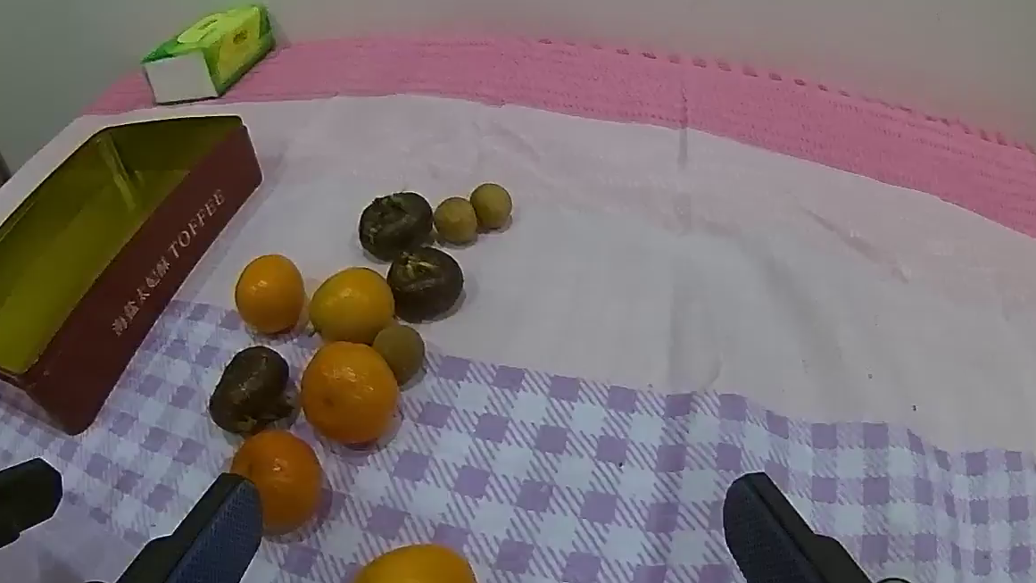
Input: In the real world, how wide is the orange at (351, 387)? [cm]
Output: Around 4.0 centimeters
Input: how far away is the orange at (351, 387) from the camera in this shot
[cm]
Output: Around 20.6 centimeters
